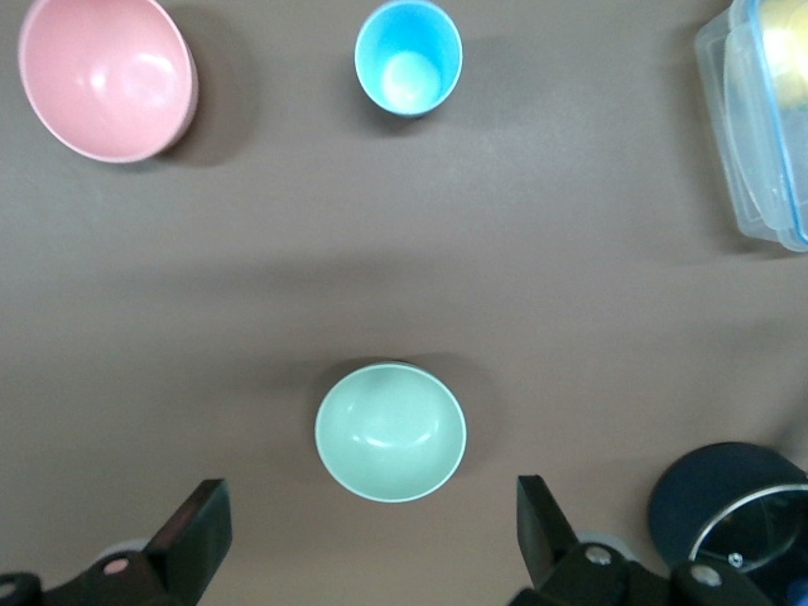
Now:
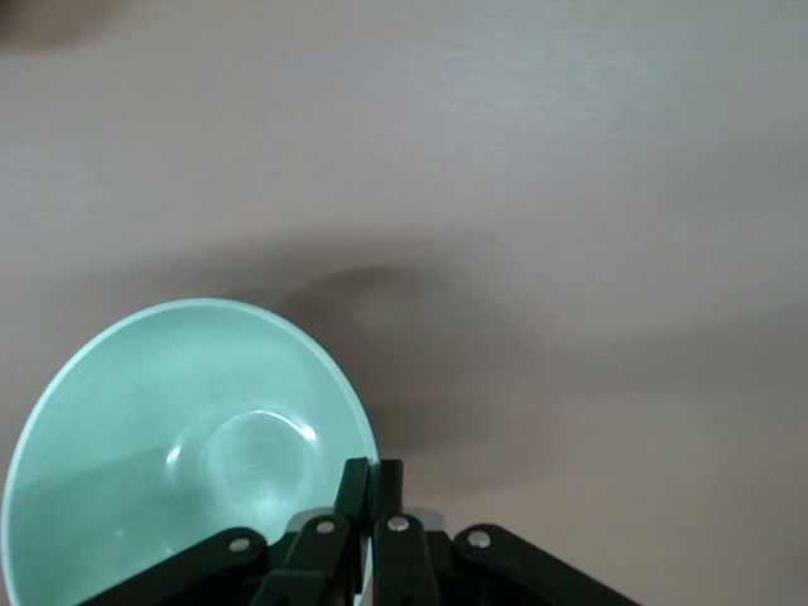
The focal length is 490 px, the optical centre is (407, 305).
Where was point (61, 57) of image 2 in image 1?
[213, 172]
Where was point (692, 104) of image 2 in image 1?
[518, 230]
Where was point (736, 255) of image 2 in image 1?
[538, 305]
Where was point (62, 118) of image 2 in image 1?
[208, 200]
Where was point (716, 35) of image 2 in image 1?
[530, 200]
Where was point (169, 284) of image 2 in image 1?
[249, 288]
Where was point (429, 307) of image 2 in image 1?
[382, 315]
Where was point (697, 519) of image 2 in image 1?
[516, 446]
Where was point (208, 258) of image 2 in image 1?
[271, 277]
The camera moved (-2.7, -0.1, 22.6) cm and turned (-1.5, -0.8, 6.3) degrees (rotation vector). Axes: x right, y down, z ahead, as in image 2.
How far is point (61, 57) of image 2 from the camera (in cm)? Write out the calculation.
Same point in image 1: (213, 172)
Lens distortion: small
With the camera's turn undone = (213, 172) rotated by (1.5, 0.8, -6.3) degrees = (205, 181)
Shift in x = 205 - 61 = 144 px
Pixels from centre = 205 - 407 = -202 px
Depth = (focal length × move right - pixels from centre × move ahead) / shift = (490 × (-2.7) - (-202) × 22.6) / 144 = (-1323 - (-4565.2)) / 144 = 3242.2 / 144 = 22.5 cm
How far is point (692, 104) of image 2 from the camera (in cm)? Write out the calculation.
Same point in image 1: (518, 230)
Lens distortion: small
With the camera's turn undone = (518, 230) rotated by (1.5, 0.8, -6.3) degrees = (516, 204)
Shift in x = 516 - 692 = -176 px
Pixels from centre = 516 - 407 = 109 px
Depth = (focal length × move right - pixels from centre × move ahead) / shift = (490 × (-2.7) - 109 × 22.6) / (-176) = (-1323 - 2463.4) / (-176) = -3786.4 / (-176) = 21.5 cm
